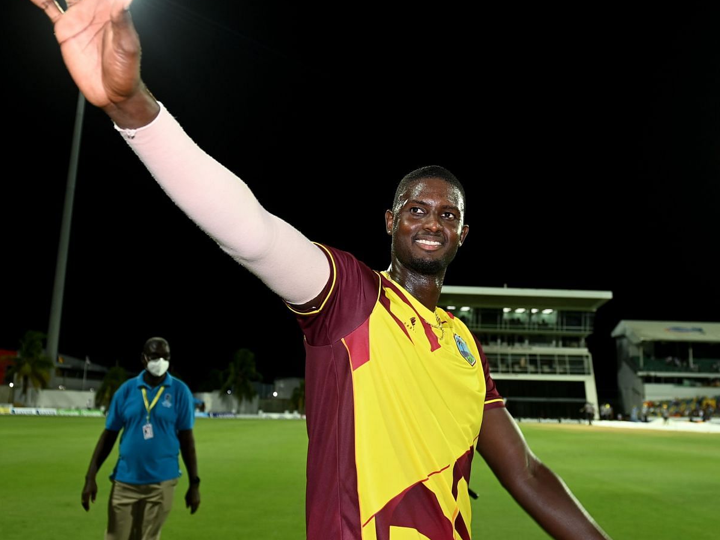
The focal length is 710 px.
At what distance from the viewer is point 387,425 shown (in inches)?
82.5

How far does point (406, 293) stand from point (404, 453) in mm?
532

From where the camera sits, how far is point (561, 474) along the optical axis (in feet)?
57.1

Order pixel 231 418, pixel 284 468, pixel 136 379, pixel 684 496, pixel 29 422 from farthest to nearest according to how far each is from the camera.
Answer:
pixel 231 418 → pixel 29 422 → pixel 284 468 → pixel 684 496 → pixel 136 379

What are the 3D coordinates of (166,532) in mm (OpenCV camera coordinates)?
(-2669, 3657, 10187)

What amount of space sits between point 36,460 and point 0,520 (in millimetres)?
8329

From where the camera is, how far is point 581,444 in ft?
98.7

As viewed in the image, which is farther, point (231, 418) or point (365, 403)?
point (231, 418)

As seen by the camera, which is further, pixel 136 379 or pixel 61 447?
pixel 61 447

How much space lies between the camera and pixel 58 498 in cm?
1271

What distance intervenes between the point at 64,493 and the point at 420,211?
12.8 m

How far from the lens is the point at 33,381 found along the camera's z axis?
73.9m

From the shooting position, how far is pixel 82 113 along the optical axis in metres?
51.7

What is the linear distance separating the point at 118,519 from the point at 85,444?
18042 millimetres

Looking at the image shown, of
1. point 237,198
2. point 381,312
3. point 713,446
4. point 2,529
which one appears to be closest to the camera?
point 237,198

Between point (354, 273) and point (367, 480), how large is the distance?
23.8 inches

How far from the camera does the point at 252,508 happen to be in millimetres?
11992

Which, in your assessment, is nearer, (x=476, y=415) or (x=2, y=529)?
(x=476, y=415)

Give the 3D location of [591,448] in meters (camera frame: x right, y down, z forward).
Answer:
(9.11, 7.01, 27.37)

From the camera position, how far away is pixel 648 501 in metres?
13.1

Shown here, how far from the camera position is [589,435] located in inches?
1498

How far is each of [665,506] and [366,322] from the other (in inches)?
491

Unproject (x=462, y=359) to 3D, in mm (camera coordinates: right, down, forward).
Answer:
(352, 305, 2405)
